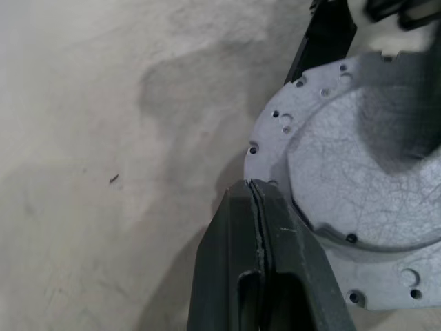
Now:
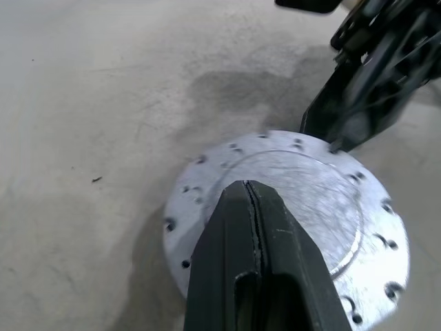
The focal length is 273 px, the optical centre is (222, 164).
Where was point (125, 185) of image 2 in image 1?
[146, 179]
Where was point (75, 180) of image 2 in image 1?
[91, 184]
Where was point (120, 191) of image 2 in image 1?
[142, 186]
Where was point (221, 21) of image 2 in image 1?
out of view
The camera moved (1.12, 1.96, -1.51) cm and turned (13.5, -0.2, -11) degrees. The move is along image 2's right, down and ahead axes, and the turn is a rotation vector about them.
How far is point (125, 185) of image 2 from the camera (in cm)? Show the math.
Match in image 1: (146, 179)
Lens distortion: small
With the camera's turn undone = (146, 179) rotated by (-13.5, 0.2, 11) degrees = (137, 230)
Parallax in y = 230 − 185 = 45 px
Pixels from centre = 230 − 164 = 66 px
Depth = (focal length × move down − pixels from centre × move ahead) ÷ parallax = (273 × 1.96 − 66 × (-1.51)) ÷ 45 = (535.08 − (-99.66)) ÷ 45 = 634.74 ÷ 45 = 14.1 cm
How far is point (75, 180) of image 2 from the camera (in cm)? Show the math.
Match in image 1: (91, 184)
Lens distortion: small
With the camera's turn undone = (91, 184) rotated by (-13.5, 0.2, 11) degrees = (80, 224)
Parallax in y = 224 − 180 = 44 px
Pixels from centre = 224 − 164 = 60 px
Depth = (focal length × move down − pixels from centre × move ahead) ÷ parallax = (273 × 1.96 − 60 × (-1.51)) ÷ 44 = (535.08 − (-90.6)) ÷ 44 = 625.68 ÷ 44 = 14.2 cm
